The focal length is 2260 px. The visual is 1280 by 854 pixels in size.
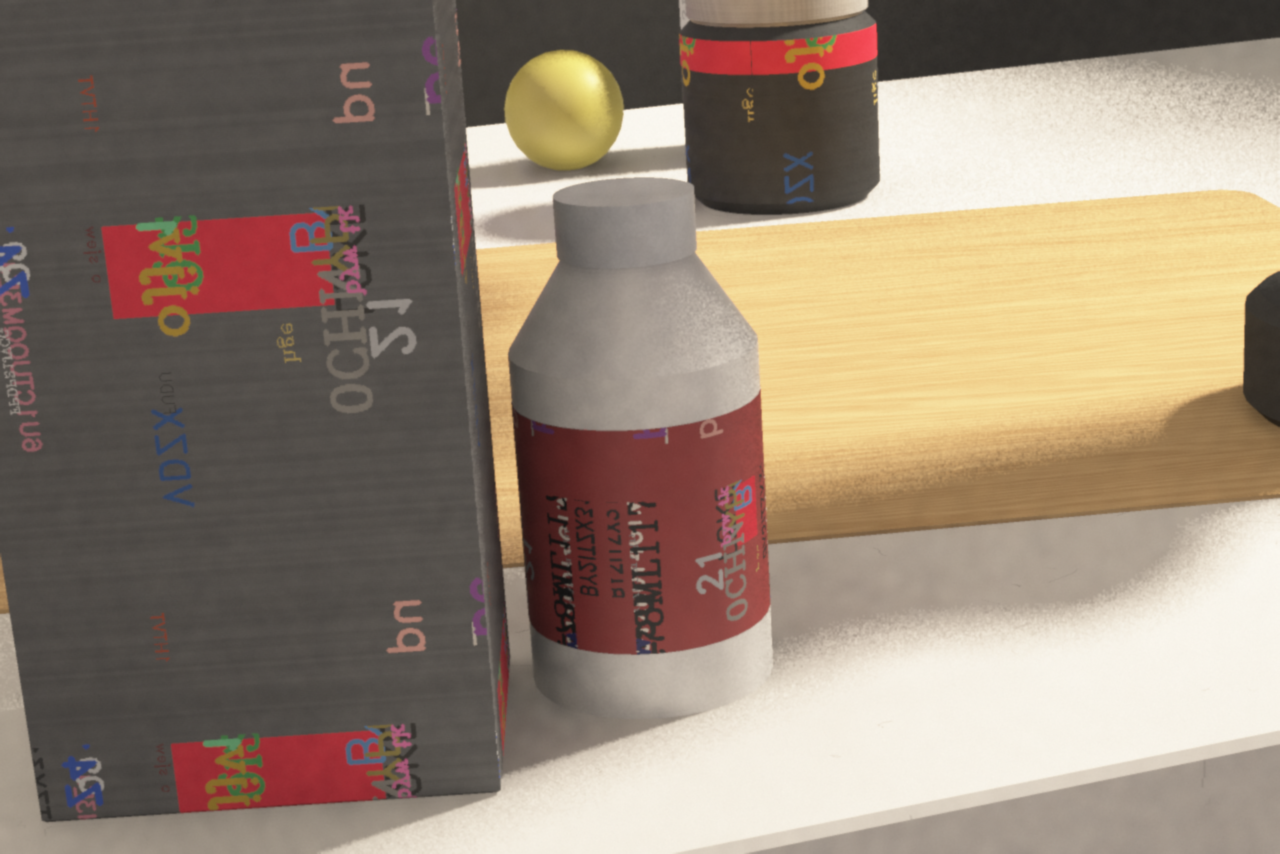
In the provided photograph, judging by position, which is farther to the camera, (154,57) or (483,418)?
(483,418)

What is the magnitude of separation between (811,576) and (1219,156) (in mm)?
535

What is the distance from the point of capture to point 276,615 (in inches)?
17.36

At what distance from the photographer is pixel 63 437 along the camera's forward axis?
429 millimetres

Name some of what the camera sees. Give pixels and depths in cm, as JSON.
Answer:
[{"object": "jar", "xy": [780, 104], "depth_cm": 93.6}]

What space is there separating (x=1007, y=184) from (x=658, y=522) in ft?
1.824

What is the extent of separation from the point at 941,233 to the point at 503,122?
0.493 metres

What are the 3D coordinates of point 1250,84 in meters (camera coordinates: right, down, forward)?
(0.323, -0.181, 1.195)

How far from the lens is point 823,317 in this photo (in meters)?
0.788

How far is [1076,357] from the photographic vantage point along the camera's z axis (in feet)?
2.367

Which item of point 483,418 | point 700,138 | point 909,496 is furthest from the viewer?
point 700,138

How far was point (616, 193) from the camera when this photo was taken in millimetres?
475

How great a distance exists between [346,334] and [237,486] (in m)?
0.037

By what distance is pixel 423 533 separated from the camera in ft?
1.432

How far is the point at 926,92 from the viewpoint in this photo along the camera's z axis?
1232 mm

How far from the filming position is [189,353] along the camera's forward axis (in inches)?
16.72

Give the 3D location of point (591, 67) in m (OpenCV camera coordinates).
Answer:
(-0.023, -0.168, 1.056)

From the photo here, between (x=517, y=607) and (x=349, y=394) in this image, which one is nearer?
(x=349, y=394)
